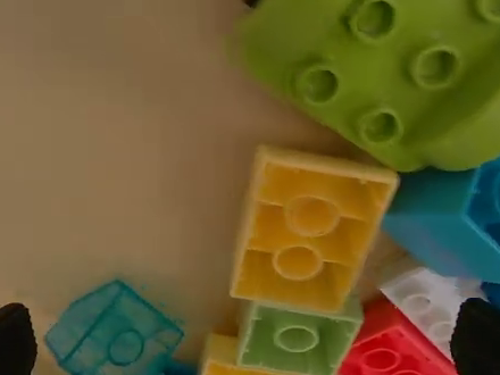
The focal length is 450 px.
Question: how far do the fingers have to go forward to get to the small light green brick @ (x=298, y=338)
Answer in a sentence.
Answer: The approach depth from the fingertips to the small light green brick @ (x=298, y=338) is about 1.3 inches.

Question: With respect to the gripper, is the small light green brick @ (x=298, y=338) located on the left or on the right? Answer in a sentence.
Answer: The small light green brick @ (x=298, y=338) lies to the gripper's right.

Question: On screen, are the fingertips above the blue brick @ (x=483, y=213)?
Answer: No.

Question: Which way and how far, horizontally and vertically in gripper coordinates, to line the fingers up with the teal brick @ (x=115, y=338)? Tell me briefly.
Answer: Shift 1.8 inches left and 2.1 inches down.

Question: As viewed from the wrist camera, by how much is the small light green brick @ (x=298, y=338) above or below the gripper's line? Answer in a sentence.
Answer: The gripper-frame vertical offset from the gripper line to the small light green brick @ (x=298, y=338) comes out to 1.5 inches down.

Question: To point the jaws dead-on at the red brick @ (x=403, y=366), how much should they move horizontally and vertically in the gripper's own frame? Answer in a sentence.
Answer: In the plane normal to the approach direction, the tool must move to align with the red brick @ (x=403, y=366) by 2.3 inches right and 2.4 inches down.

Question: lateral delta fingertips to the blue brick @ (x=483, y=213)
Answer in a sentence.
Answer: For the fingers to line up with the blue brick @ (x=483, y=213), the hand should shift 2.2 inches right.

